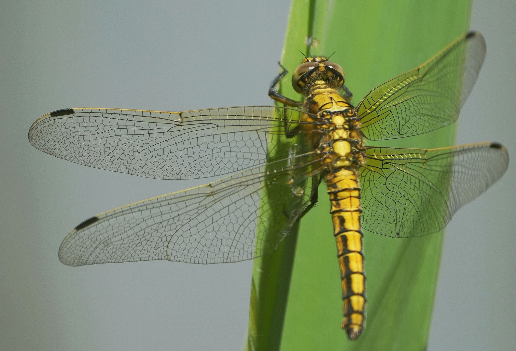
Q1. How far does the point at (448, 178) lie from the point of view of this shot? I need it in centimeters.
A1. about 7.5 cm

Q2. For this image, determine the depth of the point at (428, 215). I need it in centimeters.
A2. about 7.4 cm

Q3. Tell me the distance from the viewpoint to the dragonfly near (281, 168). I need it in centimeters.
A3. about 7.1 cm

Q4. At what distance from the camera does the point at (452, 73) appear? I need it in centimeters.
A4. about 7.3 cm

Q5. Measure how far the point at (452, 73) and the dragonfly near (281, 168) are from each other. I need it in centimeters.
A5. about 3.2 cm

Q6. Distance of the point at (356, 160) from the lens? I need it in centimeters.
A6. about 7.5 cm

